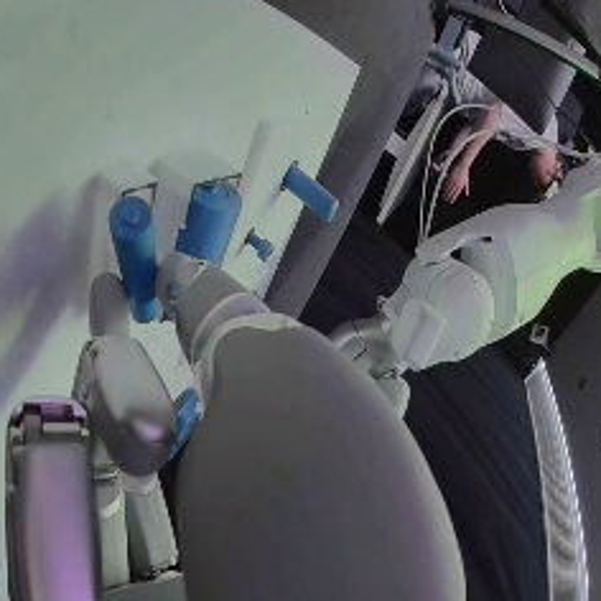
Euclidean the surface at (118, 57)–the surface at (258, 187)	14.1 centimeters
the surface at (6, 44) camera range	5.8 centimeters
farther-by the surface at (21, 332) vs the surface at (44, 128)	2.1 centimeters
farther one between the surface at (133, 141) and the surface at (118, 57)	The surface at (133, 141)
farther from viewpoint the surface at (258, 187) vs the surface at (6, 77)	The surface at (258, 187)
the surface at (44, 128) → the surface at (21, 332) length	6.5 centimeters
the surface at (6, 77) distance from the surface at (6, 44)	0.7 centimeters
